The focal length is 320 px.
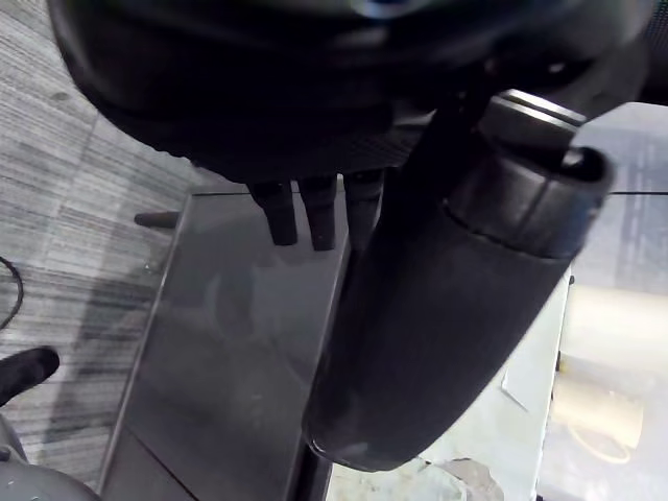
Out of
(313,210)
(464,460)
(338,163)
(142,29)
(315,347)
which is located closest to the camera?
(142,29)

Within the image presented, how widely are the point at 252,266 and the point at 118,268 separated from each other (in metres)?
0.54

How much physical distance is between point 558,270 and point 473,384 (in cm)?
2.7

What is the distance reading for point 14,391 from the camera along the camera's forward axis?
0.52 meters

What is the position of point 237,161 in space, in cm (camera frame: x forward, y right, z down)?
(7.8, -2.8, -2.5)

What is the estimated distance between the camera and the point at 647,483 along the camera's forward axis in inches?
19.77

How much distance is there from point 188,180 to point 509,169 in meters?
0.93

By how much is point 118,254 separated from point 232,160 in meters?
0.82

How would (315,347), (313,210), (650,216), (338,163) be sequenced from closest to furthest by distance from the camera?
(338,163), (313,210), (315,347), (650,216)

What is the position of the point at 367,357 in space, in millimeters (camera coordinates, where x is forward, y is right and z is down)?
(63, 4, 18)

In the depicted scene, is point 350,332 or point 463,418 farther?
point 463,418

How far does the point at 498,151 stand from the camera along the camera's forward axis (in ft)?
0.15

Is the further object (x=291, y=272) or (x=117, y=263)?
(x=117, y=263)

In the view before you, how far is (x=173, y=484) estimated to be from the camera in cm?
35.2

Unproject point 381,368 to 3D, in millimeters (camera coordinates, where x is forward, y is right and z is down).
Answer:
(62, 6, 21)

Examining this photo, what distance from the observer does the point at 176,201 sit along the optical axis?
32.09 inches

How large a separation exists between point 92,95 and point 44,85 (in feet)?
2.54

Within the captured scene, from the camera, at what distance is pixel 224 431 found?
0.33 m

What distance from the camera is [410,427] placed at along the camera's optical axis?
69 millimetres

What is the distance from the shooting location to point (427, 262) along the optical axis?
5.2 cm

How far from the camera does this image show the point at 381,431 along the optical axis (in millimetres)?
70

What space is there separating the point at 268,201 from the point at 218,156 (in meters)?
0.10

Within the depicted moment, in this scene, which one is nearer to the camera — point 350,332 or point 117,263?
point 350,332
